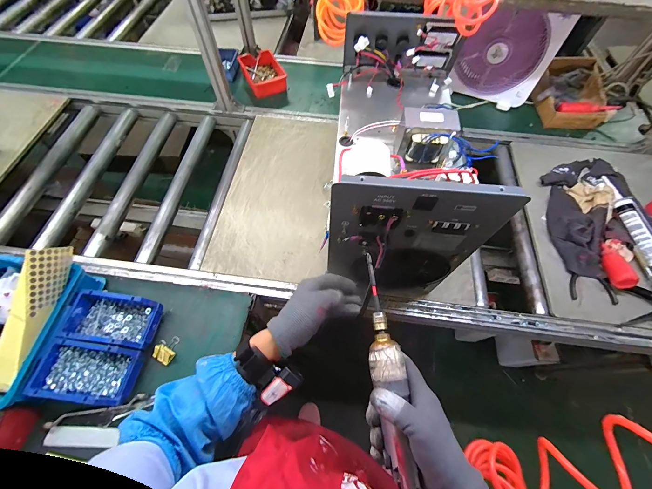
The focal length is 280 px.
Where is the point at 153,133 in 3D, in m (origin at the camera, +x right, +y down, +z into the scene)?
(-0.599, -0.385, 0.975)

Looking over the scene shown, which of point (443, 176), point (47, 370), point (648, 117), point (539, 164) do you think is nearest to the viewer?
point (443, 176)

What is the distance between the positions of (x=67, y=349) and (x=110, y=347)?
0.321ft

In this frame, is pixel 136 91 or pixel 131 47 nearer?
pixel 136 91

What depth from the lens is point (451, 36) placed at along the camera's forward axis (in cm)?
59.3

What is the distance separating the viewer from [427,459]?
0.899ft

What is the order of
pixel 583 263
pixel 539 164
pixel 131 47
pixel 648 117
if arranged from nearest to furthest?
pixel 583 263 < pixel 539 164 < pixel 648 117 < pixel 131 47

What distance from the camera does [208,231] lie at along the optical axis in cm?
79.3

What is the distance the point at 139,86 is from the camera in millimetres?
1056

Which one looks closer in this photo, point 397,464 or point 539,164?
point 397,464

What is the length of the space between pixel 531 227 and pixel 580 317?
0.26 meters

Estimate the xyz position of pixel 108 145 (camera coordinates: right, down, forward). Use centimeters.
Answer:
(-73.4, -33.5, 94.5)

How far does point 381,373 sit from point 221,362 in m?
0.21

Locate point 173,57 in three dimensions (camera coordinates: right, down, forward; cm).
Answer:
(-60.8, -74.4, 111.7)

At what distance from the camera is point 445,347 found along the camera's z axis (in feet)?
4.45

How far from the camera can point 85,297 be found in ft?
1.99

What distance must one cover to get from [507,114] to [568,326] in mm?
767

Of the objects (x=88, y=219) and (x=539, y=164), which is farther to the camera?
(x=88, y=219)

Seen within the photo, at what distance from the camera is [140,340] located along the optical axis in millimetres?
583

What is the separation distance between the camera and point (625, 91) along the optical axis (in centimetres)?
103.4

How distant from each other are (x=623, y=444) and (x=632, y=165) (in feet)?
4.25

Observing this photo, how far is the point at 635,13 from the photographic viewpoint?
0.67 m

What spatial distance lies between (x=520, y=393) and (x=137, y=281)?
1597 millimetres
